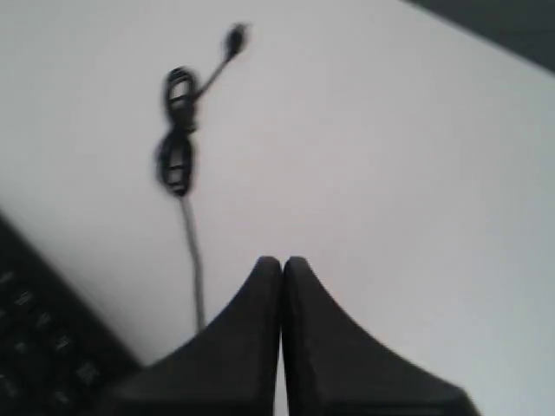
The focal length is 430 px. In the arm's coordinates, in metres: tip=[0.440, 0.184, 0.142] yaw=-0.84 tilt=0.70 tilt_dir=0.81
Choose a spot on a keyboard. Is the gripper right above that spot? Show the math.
Keyboard: at (61, 357)
Spot straight below the gripper: (289, 326)
Offset right in the picture ≈ -0.119 m
Offset up in the picture ≈ -0.016 m
Picture right, in the arm's axes = (cos(yaw), sin(yaw)) = (cos(-0.84), sin(-0.84)) = (0.667, -0.745)
Picture up, in the arm's axes = (-sin(yaw), cos(yaw)) = (0.745, 0.667)
Move = offset right × picture right + offset up × picture up = -0.119 × (0.667, -0.745) + (-0.016) × (0.745, 0.667) = (-0.091, 0.078) m
Goal = tip + move = (0.440, 0.184) + (-0.091, 0.078) = (0.349, 0.262) m
Length of the move = √((-0.091)² + 0.078²) = 0.120 m
Lined up (within 0.02 m)? 0.120 ≥ 0.02, so no
